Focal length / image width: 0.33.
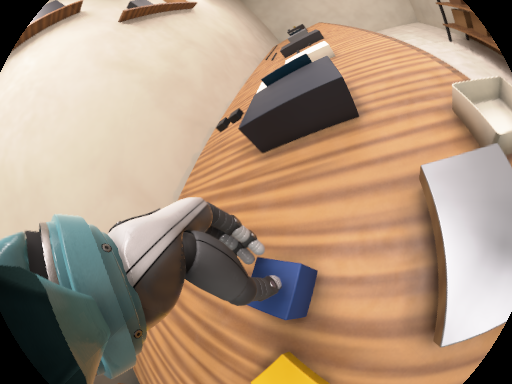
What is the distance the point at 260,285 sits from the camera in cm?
10.6

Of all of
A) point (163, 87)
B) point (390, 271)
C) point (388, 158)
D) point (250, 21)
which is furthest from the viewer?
point (250, 21)

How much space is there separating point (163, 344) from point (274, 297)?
1.285 ft

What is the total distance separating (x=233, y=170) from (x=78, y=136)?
0.67 m

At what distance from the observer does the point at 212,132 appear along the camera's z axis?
961 mm

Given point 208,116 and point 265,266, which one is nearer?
point 265,266

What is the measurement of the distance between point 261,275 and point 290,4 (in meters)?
5.07

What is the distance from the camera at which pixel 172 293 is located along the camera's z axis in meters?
0.06

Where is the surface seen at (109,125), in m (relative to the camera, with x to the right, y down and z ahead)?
(-0.627, -0.285, 0.498)

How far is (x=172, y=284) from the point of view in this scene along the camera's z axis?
0.184 feet

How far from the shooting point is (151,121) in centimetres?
66.4

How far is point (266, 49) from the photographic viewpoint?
215.8 centimetres

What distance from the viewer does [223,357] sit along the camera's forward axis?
6.83 inches

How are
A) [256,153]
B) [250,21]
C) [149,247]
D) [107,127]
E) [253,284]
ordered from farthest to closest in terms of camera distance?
[250,21] > [107,127] > [256,153] > [253,284] > [149,247]

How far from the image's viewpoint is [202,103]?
93.6 centimetres

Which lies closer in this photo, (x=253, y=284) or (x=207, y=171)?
(x=253, y=284)

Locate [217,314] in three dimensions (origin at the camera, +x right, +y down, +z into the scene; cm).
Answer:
(-6.6, 20.9, 23.3)

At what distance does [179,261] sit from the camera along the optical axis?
0.06 m

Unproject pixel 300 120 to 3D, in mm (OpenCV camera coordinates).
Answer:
(87, -140, 305)

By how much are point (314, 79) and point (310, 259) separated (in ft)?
1.01

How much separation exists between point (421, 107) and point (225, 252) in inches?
14.19

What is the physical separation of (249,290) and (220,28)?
7.596ft

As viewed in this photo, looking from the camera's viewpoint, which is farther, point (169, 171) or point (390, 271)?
point (169, 171)
